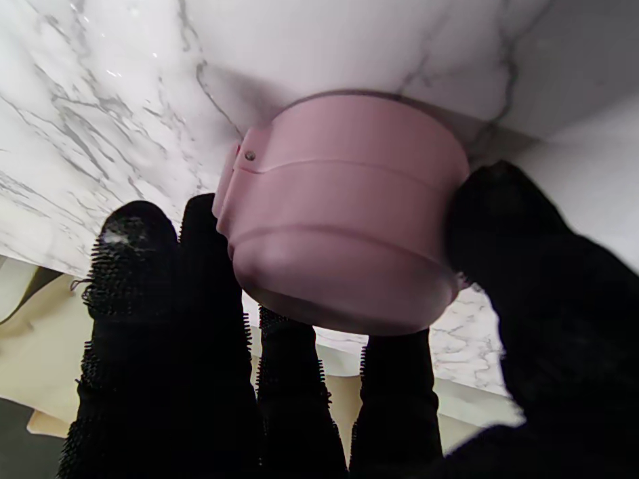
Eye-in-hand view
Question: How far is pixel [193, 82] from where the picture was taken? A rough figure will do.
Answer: It's about 10 centimetres away.

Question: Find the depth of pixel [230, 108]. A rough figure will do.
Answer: It's about 11 centimetres away.

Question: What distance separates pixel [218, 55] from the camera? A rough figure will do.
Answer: About 9 centimetres.

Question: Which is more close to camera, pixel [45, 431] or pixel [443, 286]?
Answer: Looks like pixel [443, 286].

